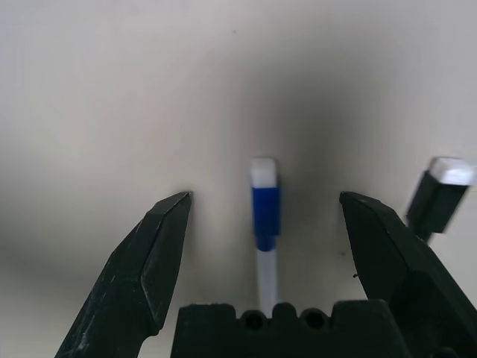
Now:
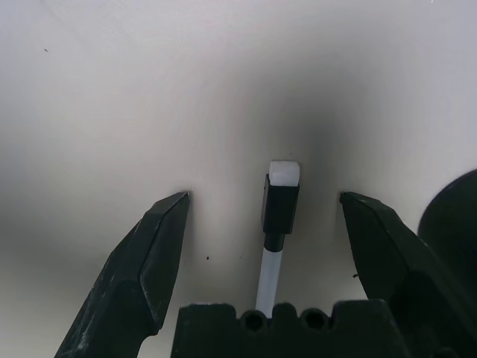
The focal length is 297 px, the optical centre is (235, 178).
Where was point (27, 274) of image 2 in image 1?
hidden
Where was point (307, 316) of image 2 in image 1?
on the gripper
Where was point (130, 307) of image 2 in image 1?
on the gripper
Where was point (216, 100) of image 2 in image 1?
[405, 97]
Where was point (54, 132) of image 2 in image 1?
[226, 121]
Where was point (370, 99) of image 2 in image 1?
out of view
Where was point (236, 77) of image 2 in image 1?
[433, 74]
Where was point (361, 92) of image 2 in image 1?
out of view
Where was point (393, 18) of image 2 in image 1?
out of view
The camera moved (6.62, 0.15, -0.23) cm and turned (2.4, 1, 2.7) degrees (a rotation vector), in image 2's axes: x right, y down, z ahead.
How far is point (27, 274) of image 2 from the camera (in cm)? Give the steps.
In image 1: hidden, so can't triangulate
Depth ≈ 15.1 cm
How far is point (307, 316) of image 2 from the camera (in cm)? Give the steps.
In image 1: it moves with the camera, so can't triangulate
Depth ≈ 6.2 cm
